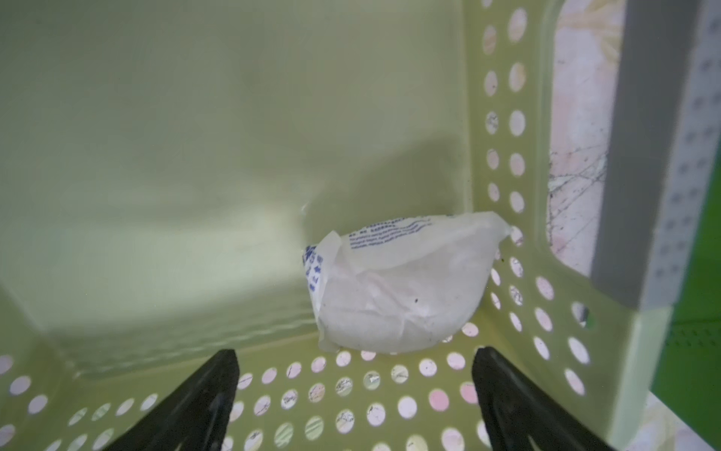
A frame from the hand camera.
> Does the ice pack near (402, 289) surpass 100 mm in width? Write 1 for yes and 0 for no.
0
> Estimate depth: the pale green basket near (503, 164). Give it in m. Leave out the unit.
0.109
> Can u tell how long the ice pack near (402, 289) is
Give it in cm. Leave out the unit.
8.6
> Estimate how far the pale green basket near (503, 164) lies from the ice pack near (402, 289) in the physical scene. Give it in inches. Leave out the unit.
2.7
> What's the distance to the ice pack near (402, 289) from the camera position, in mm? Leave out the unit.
117
